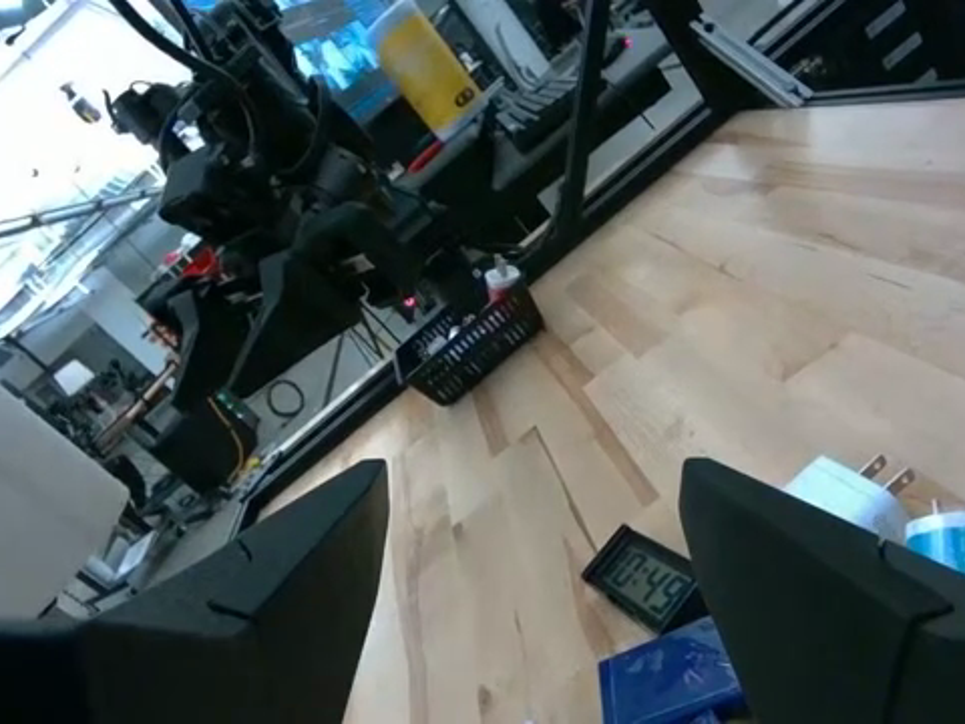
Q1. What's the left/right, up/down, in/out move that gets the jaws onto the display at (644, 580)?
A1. 2.5 inches to the right, 5.2 inches down and 5.6 inches forward.

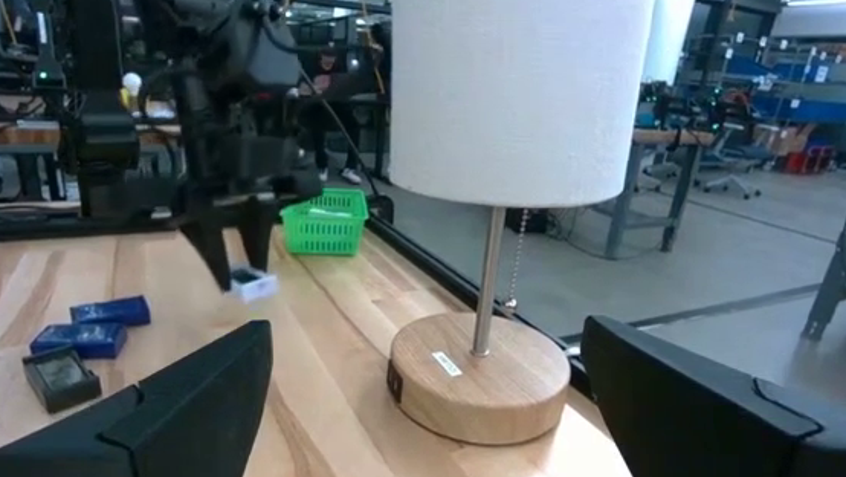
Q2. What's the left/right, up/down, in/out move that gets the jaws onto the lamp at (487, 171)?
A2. 1.6 inches to the right, 0.3 inches up and 6.9 inches forward.

